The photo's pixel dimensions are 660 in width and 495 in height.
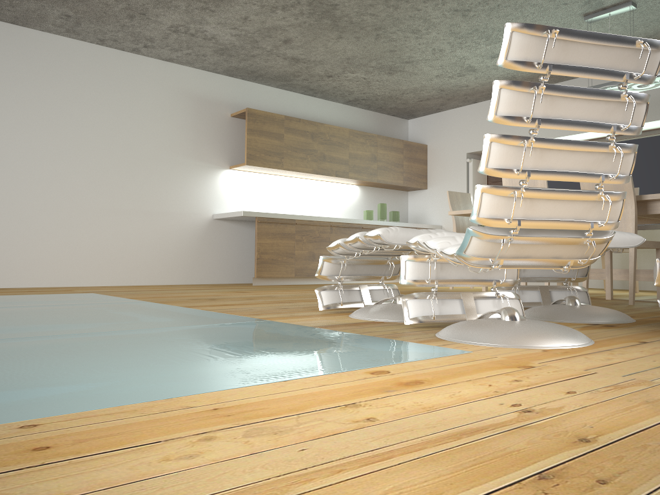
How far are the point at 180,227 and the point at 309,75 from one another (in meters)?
2.31

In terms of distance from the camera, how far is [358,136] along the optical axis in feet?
24.8

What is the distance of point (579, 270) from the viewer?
127 inches

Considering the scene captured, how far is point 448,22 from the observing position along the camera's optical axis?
5.20m

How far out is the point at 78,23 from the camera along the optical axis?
5290mm

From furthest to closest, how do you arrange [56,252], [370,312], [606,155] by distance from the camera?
[56,252] > [370,312] > [606,155]

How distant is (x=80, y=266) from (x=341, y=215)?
3.47m

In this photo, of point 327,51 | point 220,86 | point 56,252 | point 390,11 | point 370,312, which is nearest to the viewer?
point 370,312

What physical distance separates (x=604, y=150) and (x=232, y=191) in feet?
17.5

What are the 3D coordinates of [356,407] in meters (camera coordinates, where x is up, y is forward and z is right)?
(-0.33, 1.07, 0.05)

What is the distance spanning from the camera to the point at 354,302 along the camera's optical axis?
10.0 ft

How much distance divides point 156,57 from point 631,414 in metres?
6.08

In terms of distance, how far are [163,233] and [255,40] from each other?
2.26m

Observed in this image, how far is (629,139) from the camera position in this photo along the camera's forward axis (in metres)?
6.63

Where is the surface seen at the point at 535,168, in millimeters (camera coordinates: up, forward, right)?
(193, 1787, 642)

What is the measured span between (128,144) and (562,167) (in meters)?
5.09

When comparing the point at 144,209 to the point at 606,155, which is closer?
the point at 606,155

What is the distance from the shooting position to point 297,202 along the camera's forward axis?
735cm

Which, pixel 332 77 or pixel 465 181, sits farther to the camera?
pixel 465 181

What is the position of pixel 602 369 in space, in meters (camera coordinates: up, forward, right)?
(-0.36, 1.47, 0.70)

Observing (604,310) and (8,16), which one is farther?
(8,16)

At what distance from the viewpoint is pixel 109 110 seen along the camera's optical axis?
5.87m

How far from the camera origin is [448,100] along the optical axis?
25.2ft
